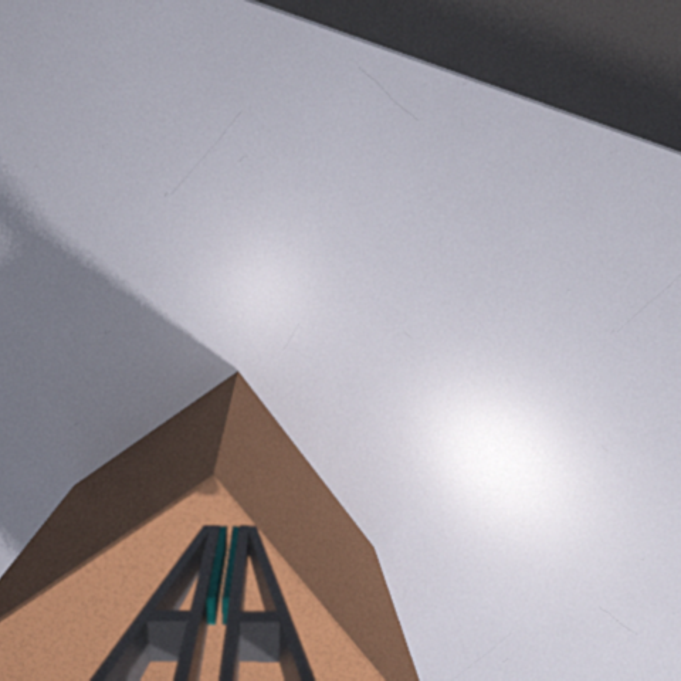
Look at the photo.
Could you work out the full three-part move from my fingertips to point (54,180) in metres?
0.078 metres to the left, then 0.084 metres up, then 0.102 metres forward
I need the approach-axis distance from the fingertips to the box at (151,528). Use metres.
0.009 metres
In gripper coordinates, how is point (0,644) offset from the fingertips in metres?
0.064 metres to the left, then 0.040 metres down, then 0.007 metres forward
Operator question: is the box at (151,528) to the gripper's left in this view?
yes
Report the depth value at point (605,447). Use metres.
0.208 metres
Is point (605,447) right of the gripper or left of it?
right
